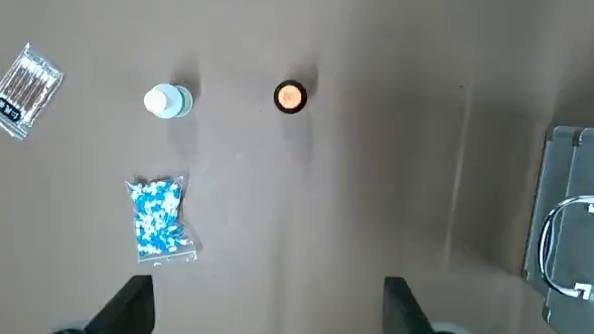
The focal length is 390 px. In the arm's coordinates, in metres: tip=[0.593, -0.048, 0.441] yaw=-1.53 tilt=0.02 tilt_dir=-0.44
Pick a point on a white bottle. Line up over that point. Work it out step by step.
White bottle: at (170, 101)
Spot straight below the gripper: (288, 157)
Gap right in the picture ~ -0.153 m
Gap up in the picture ~ 0.084 m
Picture right, in the arm's axes = (cos(yaw), sin(yaw)) = (cos(-1.53), sin(-1.53)) = (0.041, -0.999)
Picture up, in the arm's axes = (-sin(yaw), cos(yaw)) = (0.999, 0.041)
Move = gap right * picture right + gap up * picture up = -0.153 * (0.041, -0.999) + 0.084 * (0.999, 0.041) = (0.078, 0.156) m
Goal = tip + move = (0.593, -0.048) + (0.078, 0.156) = (0.671, 0.108) m
Length of the move = sqrt(0.078**2 + 0.156**2) = 0.174 m
Lined up to begin with (within 0.02 m)? 0.174 >= 0.02, so no
